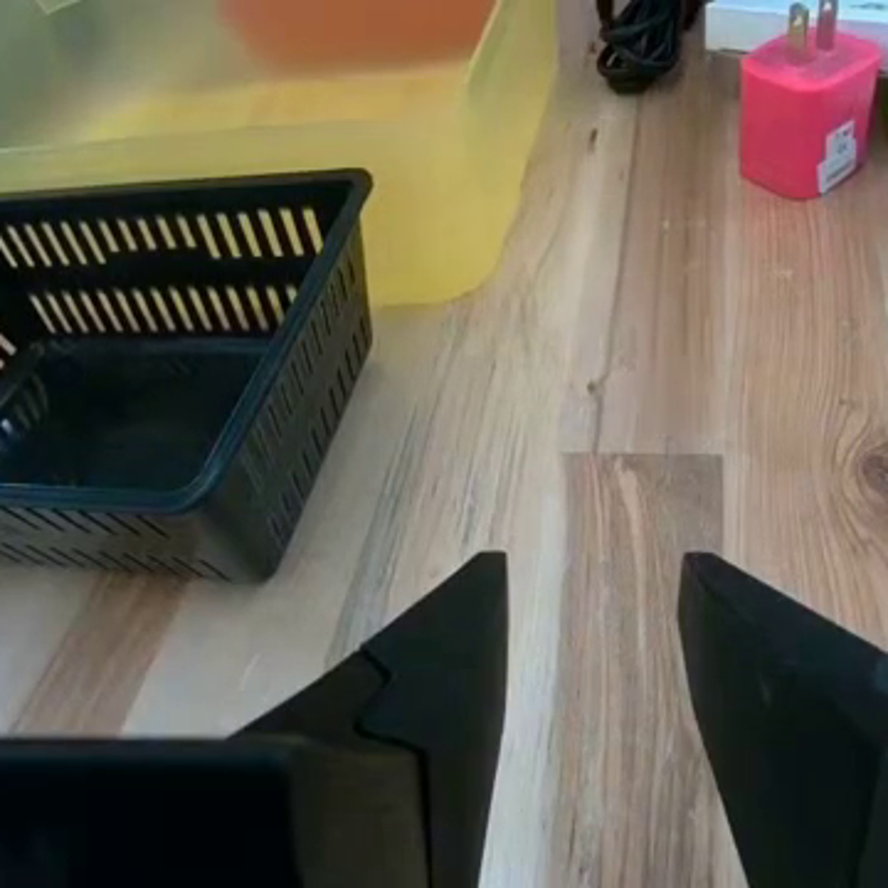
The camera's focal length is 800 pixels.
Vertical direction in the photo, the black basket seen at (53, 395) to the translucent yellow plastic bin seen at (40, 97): up.
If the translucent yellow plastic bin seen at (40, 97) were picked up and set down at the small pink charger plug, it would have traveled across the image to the right.
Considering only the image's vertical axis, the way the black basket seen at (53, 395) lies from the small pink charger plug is down.
